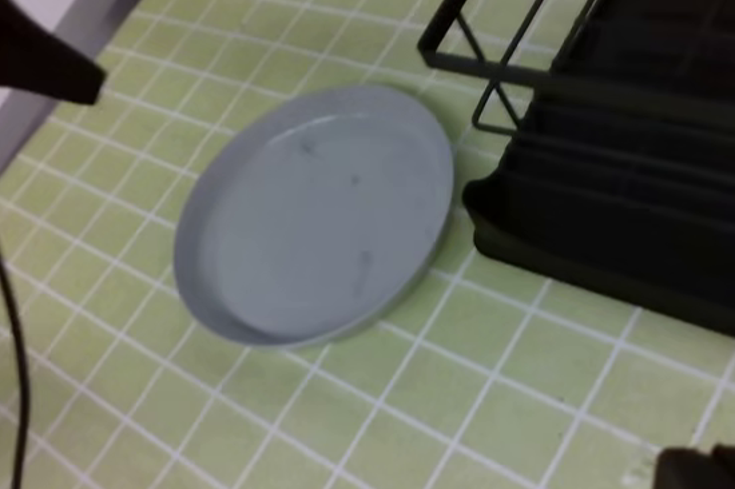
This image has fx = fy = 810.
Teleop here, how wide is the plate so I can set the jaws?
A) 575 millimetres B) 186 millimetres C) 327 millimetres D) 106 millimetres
B) 186 millimetres
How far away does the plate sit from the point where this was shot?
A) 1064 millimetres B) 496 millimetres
B) 496 millimetres
